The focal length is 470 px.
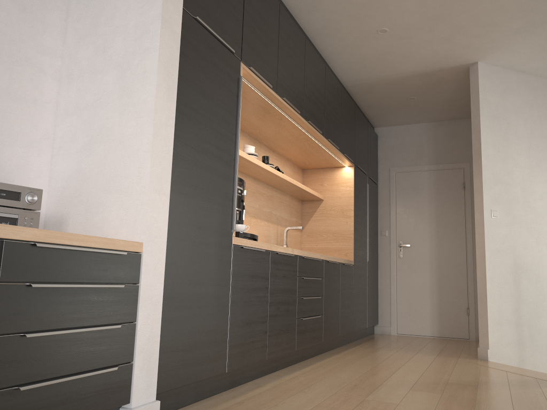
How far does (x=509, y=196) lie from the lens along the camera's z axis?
4341mm

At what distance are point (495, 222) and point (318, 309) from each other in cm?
180

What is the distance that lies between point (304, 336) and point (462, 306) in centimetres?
283

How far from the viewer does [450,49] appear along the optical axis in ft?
13.9

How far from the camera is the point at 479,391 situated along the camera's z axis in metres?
2.83

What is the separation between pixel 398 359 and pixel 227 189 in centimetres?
230

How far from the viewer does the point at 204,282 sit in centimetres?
238

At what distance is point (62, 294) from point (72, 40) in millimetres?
1381

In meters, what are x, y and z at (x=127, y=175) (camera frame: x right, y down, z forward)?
(-0.63, -0.13, 2.06)

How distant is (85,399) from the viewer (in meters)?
1.66

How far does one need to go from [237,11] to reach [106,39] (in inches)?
34.6

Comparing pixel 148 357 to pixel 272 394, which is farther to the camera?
pixel 272 394

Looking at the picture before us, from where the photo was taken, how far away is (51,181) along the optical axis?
2252 mm

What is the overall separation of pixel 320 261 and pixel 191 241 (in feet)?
6.35

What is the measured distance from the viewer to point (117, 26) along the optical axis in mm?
2234

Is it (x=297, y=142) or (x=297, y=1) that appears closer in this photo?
(x=297, y=1)

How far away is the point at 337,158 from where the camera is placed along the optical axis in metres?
4.87

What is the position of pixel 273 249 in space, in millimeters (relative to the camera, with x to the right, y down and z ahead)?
(2, 294, 3160)

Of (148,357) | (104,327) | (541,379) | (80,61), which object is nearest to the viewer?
(104,327)

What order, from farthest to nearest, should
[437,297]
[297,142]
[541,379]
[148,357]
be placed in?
[437,297] > [297,142] > [541,379] > [148,357]

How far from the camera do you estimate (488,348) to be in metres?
4.02

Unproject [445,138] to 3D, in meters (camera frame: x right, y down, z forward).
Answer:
(2.18, -0.84, 6.00)

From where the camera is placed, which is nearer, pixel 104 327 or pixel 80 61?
pixel 104 327
